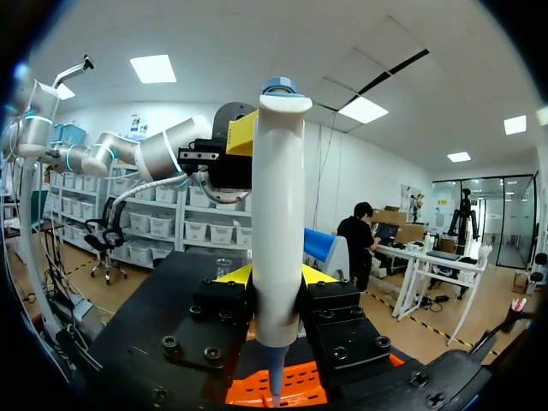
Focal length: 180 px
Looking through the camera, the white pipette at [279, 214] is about 0.08 m away.
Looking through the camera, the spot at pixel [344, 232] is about 1.78 m away.
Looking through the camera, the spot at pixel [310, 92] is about 2.11 m away.
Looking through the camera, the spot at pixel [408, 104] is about 1.77 m away.
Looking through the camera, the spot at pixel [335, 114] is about 2.60 m away.
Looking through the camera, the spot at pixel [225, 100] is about 2.48 m away.
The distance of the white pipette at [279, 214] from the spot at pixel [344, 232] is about 1.87 m.
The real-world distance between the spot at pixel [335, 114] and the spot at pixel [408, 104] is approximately 1.22 m.
